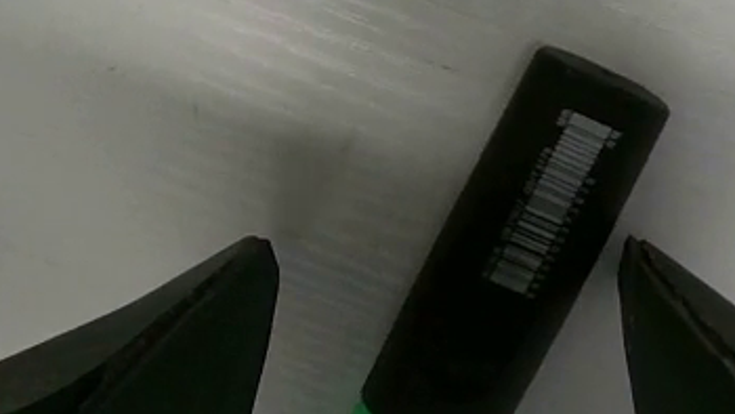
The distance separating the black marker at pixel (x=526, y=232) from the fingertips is 2 centimetres.
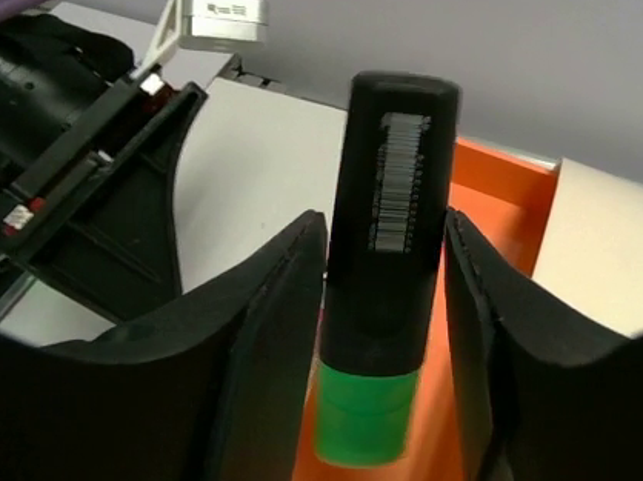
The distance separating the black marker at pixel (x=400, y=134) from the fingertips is 3 centimetres.
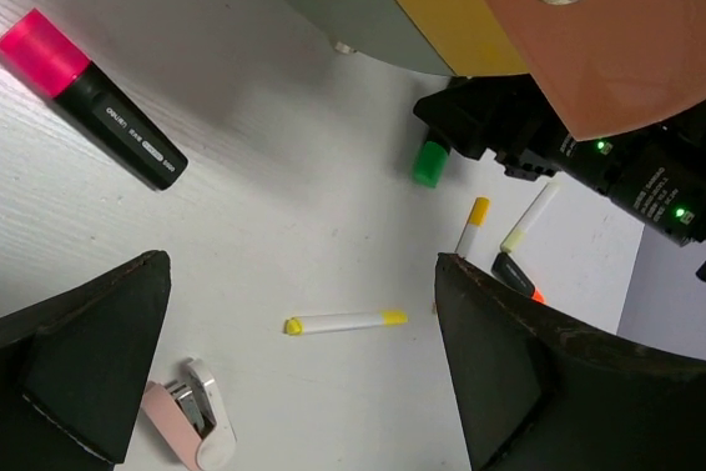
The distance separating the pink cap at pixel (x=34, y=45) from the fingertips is 17 centimetres.
